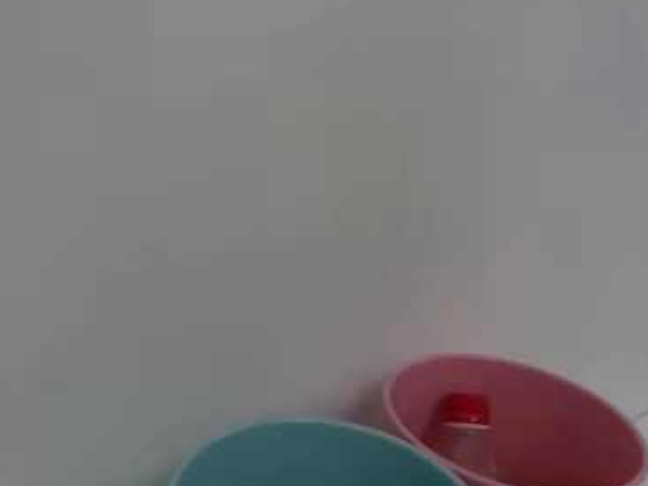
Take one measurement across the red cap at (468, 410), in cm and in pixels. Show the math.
Real size: about 3.4 cm
Opposite edges: (440, 410), (490, 410)
Apparent size = 490 - 440 = 50 px
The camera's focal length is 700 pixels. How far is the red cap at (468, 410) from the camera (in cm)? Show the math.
Distance = focal length * real size / apparent size = 700 * 3.4 / 50 = 47.6 cm
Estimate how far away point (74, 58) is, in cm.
29.8
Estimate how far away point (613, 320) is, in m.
0.714
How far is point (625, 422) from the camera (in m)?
0.443
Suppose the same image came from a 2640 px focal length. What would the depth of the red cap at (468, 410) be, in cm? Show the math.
Distance = focal length * real size / apparent size = 2640 * 3.4 / 50 = 179.5 cm
